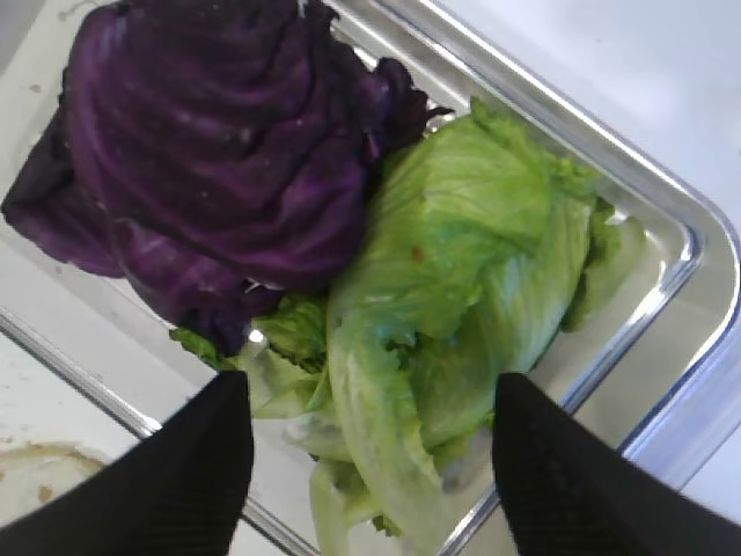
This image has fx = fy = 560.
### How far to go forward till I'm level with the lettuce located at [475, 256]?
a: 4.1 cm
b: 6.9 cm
a

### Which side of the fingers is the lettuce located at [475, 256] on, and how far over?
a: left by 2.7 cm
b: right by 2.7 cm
b

